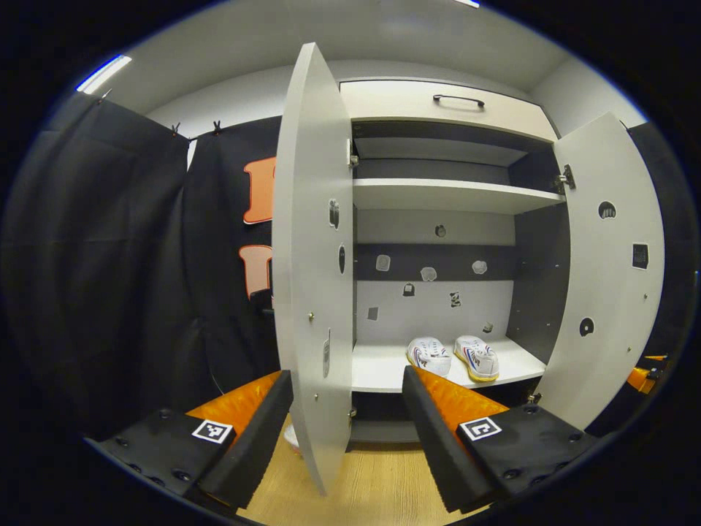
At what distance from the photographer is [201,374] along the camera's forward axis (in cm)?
74.7

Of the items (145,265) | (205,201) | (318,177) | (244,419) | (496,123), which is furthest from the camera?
(205,201)

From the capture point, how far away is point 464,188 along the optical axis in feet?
1.370

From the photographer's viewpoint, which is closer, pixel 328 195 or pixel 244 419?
pixel 244 419

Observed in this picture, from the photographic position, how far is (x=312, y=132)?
0.186 meters

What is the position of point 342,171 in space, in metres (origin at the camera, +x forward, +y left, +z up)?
(0.321, 0.012, 0.154)

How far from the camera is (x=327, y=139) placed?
23.8 cm

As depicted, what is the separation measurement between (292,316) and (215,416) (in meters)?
0.093

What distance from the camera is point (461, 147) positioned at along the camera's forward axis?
53.4cm

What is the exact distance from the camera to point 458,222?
0.675 meters

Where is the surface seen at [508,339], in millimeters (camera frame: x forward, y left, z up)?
(618, -535, -289)

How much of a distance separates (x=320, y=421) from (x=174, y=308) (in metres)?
0.850

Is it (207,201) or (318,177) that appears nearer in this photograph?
(318,177)

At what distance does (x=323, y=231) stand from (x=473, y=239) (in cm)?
60.9

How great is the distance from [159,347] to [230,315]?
14.42 inches

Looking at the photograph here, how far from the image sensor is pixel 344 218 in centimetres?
34.0

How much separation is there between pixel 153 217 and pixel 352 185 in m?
0.830

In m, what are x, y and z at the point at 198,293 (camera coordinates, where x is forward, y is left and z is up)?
(0.842, 0.652, -0.146)

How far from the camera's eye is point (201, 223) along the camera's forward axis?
872mm

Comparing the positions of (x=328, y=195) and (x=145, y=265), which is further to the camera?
(x=145, y=265)

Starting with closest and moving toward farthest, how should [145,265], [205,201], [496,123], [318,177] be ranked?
[318,177]
[496,123]
[145,265]
[205,201]

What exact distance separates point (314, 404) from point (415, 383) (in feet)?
0.417

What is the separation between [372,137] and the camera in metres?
0.529
